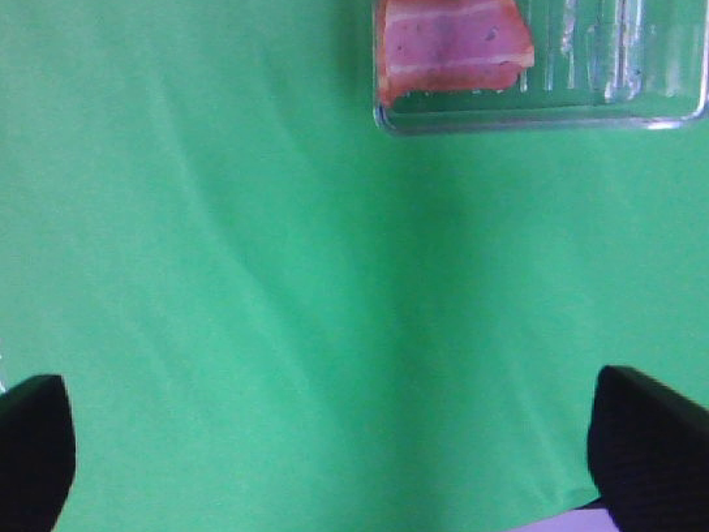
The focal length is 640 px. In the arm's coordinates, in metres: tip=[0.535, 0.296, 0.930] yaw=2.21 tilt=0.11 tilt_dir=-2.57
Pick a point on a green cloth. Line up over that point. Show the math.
Green cloth: at (323, 327)
Going straight down, the gripper lands at: (321, 211)
Offset right in the image ≈ 0.002 m
Offset up in the image ≈ -0.059 m
Image right, in the arm's axes = (cos(yaw), sin(yaw)) = (cos(2.21), sin(2.21)) = (-0.597, 0.803)
Image up, in the arm's axes = (-sin(yaw), cos(yaw)) = (-0.803, -0.597)
Move = offset right × image right + offset up × image up = 0.002 × (-0.597, 0.803) + (-0.059) × (-0.803, -0.597) = (0.046, 0.037) m
Goal = tip + move = (0.535, 0.296) + (0.046, 0.037) = (0.581, 0.333) m
Length of the move = √(0.046² + 0.037²) = 0.059 m
Lined up to begin with (within 0.02 m)? 0.059 ≥ 0.02, so no
